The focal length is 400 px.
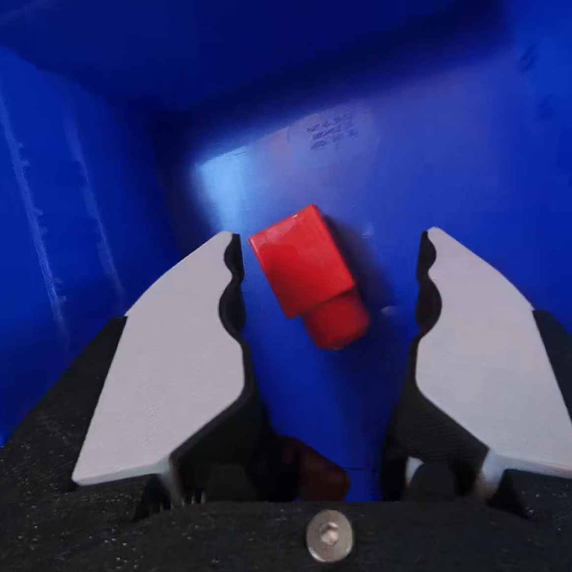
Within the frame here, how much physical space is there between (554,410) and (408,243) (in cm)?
12.1

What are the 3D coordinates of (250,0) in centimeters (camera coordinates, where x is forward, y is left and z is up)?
(14.6, 1.2, 10.9)

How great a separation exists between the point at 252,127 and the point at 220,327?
5.39 inches

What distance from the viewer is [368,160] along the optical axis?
7.11 inches

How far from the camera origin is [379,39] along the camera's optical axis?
0.176 meters

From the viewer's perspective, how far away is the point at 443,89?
0.170 metres

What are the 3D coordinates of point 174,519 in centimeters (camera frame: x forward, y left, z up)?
(5.6, 1.3, -3.0)

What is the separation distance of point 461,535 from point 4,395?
0.374ft

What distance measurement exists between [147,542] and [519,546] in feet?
0.151

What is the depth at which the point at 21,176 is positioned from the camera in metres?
0.136

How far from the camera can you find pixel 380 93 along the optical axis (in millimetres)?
177

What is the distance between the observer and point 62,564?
0.189 ft

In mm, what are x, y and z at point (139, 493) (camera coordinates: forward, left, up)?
(64, 20, -30)

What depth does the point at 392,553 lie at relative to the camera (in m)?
0.049

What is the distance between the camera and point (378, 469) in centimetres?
18.7

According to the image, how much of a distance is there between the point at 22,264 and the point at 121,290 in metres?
0.038

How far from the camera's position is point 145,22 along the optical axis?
0.483 ft
